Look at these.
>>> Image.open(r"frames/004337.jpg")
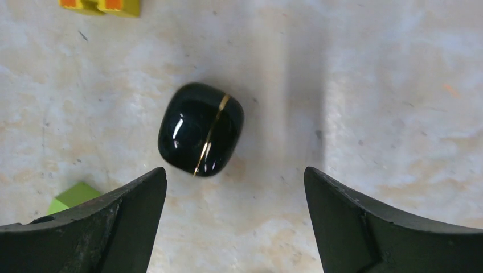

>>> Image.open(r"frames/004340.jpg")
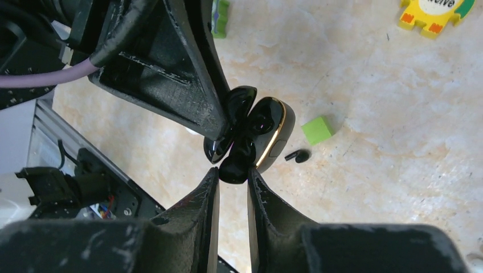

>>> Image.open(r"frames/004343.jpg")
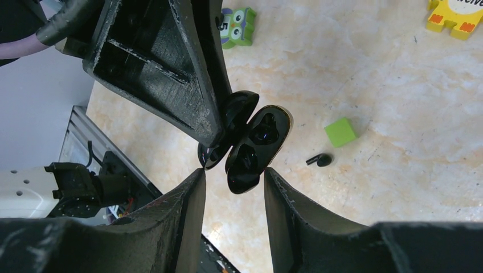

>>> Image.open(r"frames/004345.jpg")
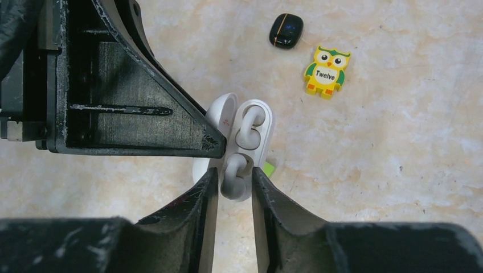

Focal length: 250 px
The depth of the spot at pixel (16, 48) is 11 cm.
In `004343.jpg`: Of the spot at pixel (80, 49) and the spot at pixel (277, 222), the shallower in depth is the spot at pixel (277, 222).
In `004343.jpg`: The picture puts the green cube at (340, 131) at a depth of 26 cm.
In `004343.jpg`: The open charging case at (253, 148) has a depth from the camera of 14 cm.
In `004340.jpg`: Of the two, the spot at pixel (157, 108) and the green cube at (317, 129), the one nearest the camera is the spot at pixel (157, 108).
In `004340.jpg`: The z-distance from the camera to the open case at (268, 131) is 15 cm.
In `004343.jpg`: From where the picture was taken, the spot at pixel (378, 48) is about 27 cm away.
